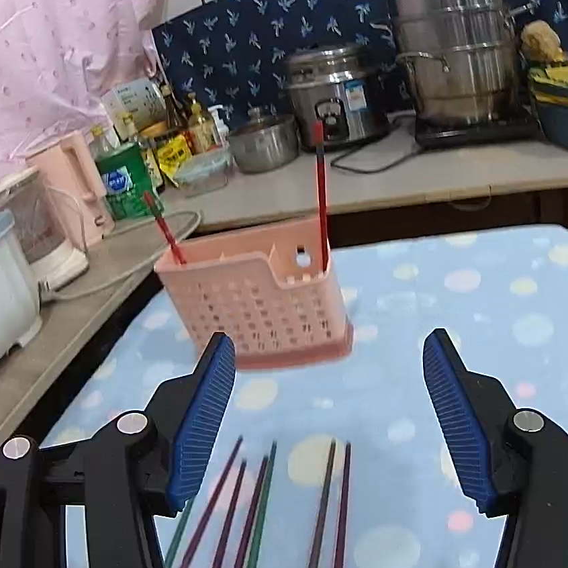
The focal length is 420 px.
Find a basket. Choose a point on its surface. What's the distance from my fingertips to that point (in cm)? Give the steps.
Where the fingertips would meet: at (332, 353), depth ≈ 12.9 cm
Basket: at (250, 285), depth ≈ 40.6 cm
Ahead = object depth − fingertip depth = 40.6 − 12.9 = 27.7 cm
Right of the fingertips ≈ -7.9 cm
Down from the fingertips ≈ 1.0 cm
Straight-line distance = √(ahead² + right² + down²) = √(27.7² + (-7.9)² + 1.0²) = 28.8 cm
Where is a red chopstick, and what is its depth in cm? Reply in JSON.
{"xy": [197, 534], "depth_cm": 27.6}
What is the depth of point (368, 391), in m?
0.390
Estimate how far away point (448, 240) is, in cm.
60.4
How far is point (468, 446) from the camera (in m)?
0.074
